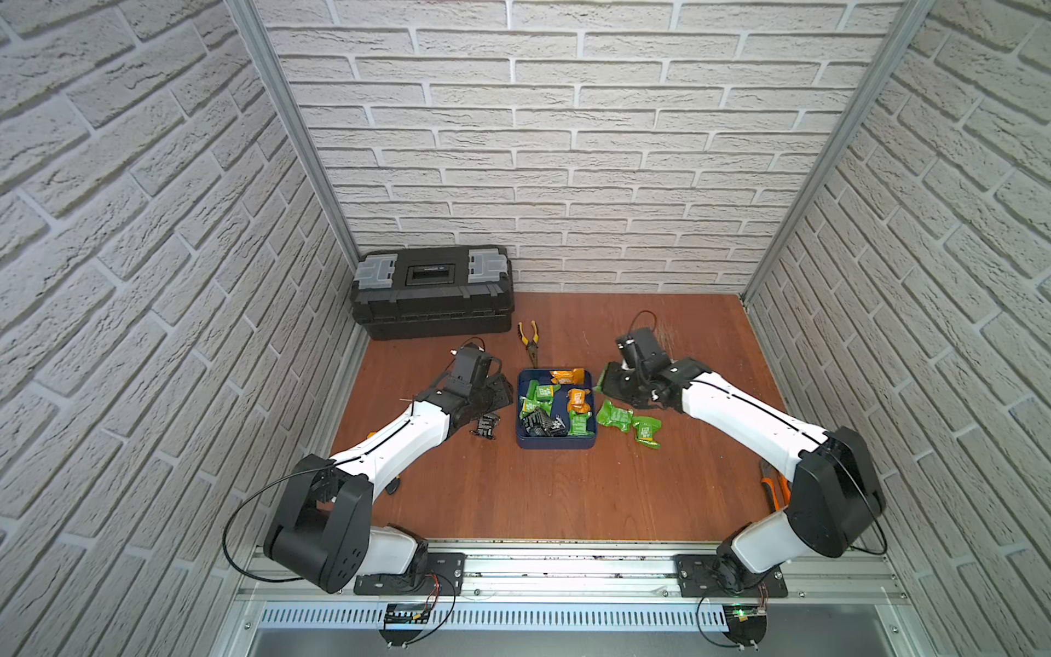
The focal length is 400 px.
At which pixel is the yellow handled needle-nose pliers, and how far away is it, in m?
(532, 346), 1.103 m
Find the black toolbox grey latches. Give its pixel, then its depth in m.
(397, 292), 0.988 m
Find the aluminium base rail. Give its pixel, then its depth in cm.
(554, 598), 76.0 cm
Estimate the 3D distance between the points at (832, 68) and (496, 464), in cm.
107.8
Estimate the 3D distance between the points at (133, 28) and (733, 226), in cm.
121.2
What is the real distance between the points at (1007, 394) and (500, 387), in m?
0.784
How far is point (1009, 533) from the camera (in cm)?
57.0
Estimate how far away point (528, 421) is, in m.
0.933
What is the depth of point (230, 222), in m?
0.693
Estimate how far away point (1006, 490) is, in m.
0.571
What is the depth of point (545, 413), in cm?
96.0
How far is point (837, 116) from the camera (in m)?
0.861
